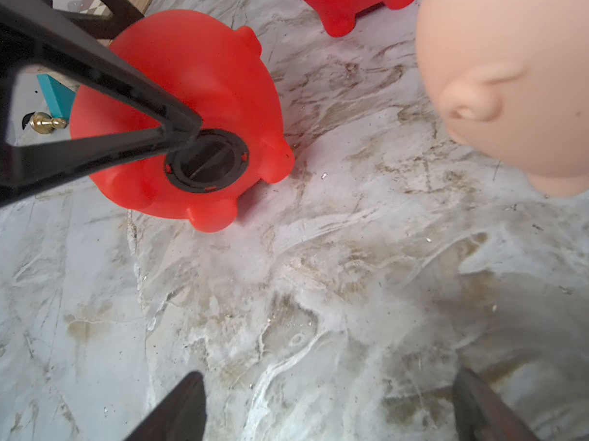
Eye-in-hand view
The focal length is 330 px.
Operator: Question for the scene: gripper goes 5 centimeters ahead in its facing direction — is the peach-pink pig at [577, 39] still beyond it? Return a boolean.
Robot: false
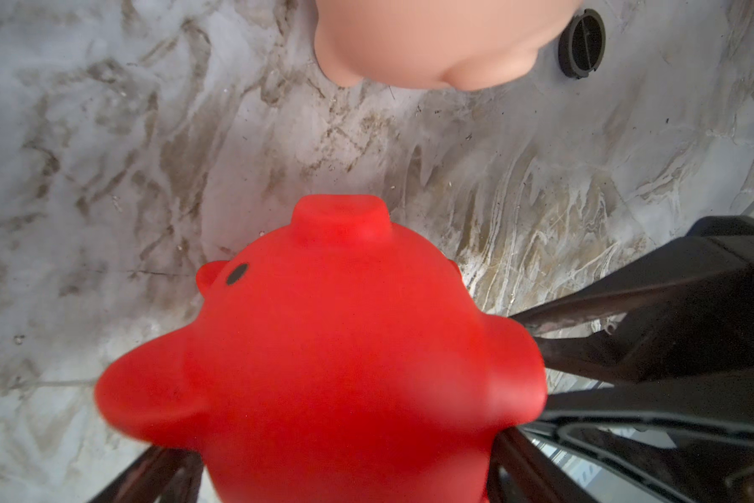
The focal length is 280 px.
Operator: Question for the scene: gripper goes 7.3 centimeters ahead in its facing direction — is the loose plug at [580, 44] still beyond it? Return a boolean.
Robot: true
